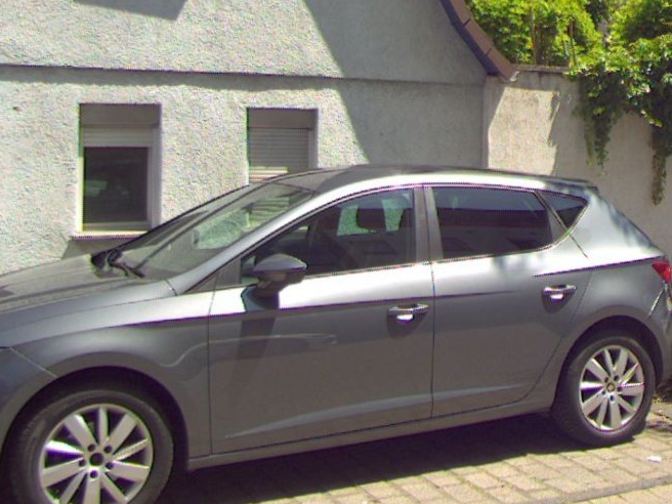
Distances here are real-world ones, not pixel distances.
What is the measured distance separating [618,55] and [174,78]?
4532mm

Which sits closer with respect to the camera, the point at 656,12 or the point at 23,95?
the point at 23,95

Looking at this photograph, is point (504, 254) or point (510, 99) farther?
point (510, 99)

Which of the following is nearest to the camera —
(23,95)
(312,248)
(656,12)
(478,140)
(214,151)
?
(312,248)

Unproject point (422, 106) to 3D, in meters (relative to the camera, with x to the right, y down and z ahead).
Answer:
(0.83, -1.34, 9.55)

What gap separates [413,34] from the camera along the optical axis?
30.9 ft

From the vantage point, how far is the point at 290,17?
8.96m

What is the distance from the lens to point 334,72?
30.1ft

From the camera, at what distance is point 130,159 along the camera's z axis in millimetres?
8872

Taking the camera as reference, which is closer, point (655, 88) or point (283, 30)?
point (283, 30)

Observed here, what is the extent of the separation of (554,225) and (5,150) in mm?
4731

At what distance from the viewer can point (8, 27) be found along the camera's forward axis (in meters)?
8.12

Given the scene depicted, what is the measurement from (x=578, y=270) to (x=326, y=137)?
4295 millimetres

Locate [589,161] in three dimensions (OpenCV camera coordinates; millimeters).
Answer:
(2630, -886, 10203)

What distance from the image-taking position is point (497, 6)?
11.4 m

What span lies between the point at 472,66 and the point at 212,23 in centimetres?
258

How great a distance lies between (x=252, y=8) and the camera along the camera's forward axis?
882cm

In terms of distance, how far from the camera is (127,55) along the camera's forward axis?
8.47m

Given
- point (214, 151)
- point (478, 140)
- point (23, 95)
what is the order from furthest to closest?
1. point (478, 140)
2. point (214, 151)
3. point (23, 95)

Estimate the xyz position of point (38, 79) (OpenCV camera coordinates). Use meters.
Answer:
(-2.31, -1.33, 8.30)

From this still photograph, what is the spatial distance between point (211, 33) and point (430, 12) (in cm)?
212

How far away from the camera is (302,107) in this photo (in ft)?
30.1

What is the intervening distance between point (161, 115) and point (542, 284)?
4.52 meters
